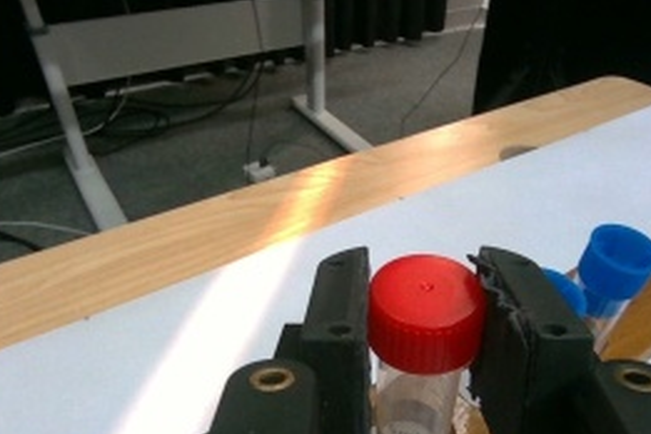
Input: The red cap @ x=425, y=295 and the blue cap @ x=619, y=263: distance (cm)?
Output: approx. 5.9cm
Input: What's the grasp width for the blue cap @ x=619, y=263 (cm)?
Output: approx. 1.5cm
Input: If I'm looking through this camera, how far away is the red cap @ x=425, y=295 (cm)?
Output: approx. 8.8cm
Input: The blue cap @ x=619, y=263 is how far from the camera (cm)?
Output: approx. 12.2cm
